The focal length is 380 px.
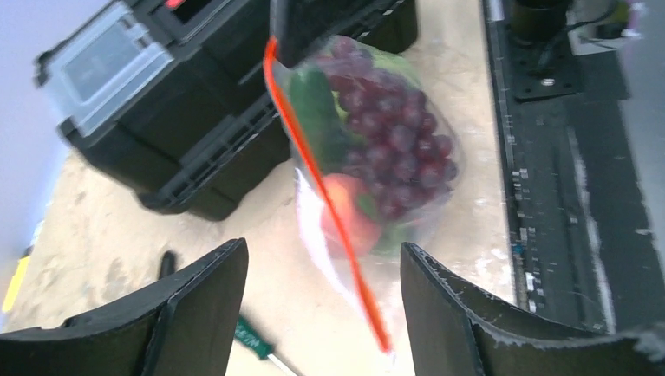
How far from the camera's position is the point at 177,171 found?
1.273 feet

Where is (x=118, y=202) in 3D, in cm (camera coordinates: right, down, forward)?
(-33.0, 2.2, 58.0)

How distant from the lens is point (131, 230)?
550 mm

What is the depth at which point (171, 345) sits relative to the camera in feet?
0.269

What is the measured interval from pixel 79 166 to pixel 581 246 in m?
0.739

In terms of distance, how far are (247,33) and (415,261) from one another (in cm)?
30.2

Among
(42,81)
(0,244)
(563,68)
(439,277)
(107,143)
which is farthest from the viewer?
(0,244)

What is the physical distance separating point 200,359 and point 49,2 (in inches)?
33.23

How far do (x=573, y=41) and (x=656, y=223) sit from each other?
227mm

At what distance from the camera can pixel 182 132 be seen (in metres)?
0.370

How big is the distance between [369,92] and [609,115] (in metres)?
0.290

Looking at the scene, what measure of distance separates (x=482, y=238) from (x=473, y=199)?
4.4cm

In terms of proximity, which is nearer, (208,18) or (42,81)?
(208,18)

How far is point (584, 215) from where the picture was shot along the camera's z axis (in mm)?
361

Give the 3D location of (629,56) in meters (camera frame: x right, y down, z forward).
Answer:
(0.330, -0.146, 0.402)

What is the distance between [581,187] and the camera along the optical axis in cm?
37.1

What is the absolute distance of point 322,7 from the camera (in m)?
0.183

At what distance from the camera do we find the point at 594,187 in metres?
0.367

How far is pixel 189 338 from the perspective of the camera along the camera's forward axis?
0.092 m

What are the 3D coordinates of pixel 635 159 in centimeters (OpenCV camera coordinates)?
(30.3, -2.8, 36.3)

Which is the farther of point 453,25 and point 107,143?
point 453,25

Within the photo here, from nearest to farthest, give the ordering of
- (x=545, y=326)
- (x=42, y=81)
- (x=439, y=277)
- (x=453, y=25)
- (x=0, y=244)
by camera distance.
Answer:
(x=545, y=326) < (x=439, y=277) < (x=42, y=81) < (x=453, y=25) < (x=0, y=244)

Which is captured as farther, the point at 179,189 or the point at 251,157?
the point at 251,157
